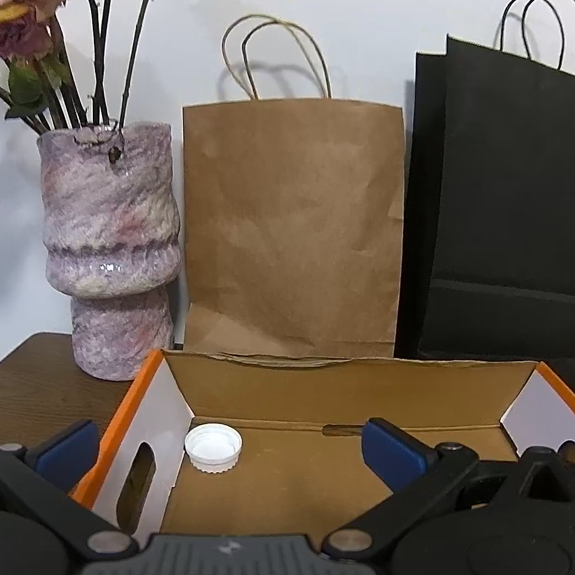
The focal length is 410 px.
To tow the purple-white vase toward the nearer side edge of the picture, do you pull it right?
No.
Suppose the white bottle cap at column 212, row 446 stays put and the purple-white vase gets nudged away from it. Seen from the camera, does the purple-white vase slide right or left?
Left.
